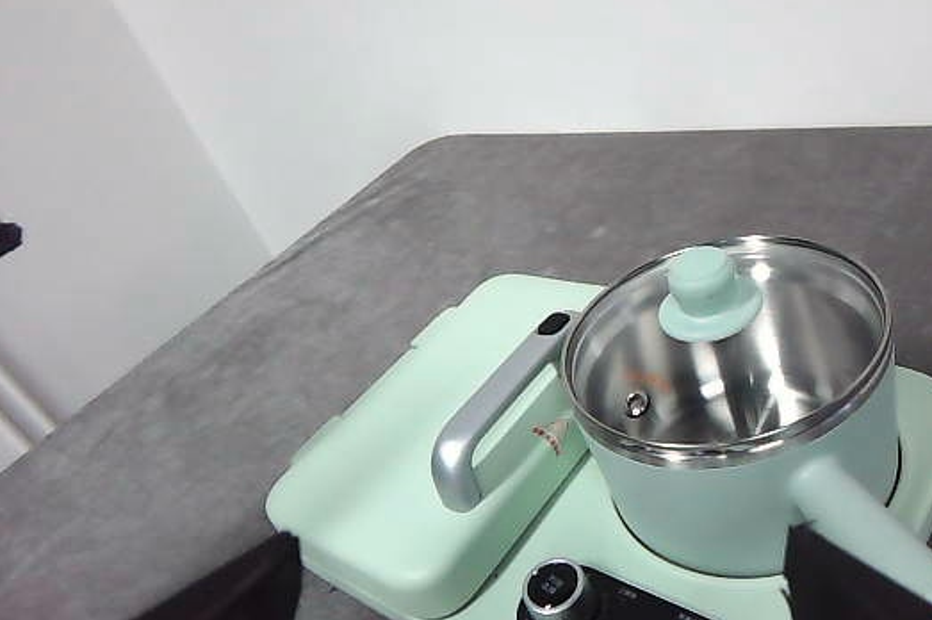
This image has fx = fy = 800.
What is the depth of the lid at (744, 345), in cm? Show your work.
True size ≈ 15.0 cm
Edges: (575, 397), (887, 303)
Size in the image = sqrt((887 - 575)^2 + (397 - 303)^2) = 326 px
Distance = focal length * true size / size in the image = 800 * 15.0 / 326 = 36.8 cm
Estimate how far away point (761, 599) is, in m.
0.375
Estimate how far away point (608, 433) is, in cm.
37.1
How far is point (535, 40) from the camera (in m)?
0.935
